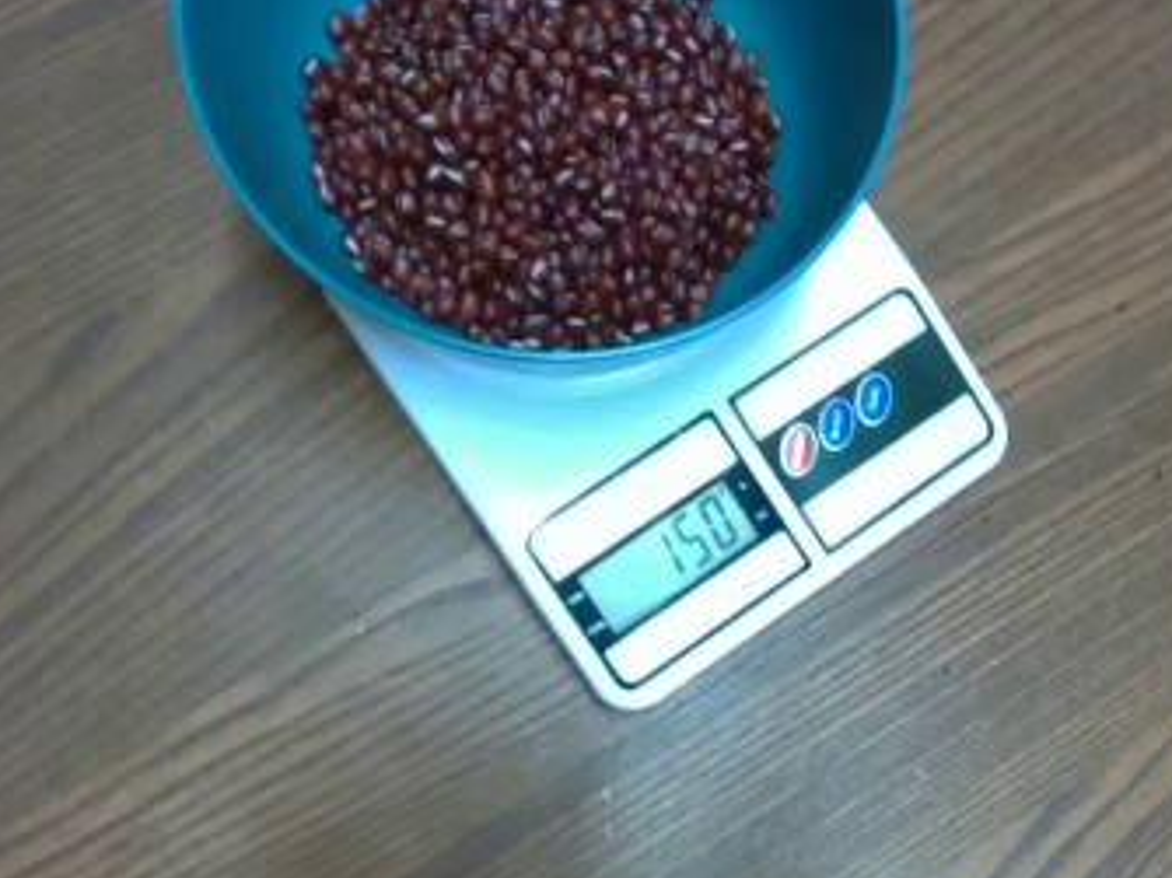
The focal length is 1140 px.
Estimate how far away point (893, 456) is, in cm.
34.7
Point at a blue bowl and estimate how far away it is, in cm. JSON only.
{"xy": [820, 68], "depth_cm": 30.5}
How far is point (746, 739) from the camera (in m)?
0.348
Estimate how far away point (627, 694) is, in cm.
33.0
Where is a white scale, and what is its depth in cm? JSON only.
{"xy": [694, 477], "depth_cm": 33.5}
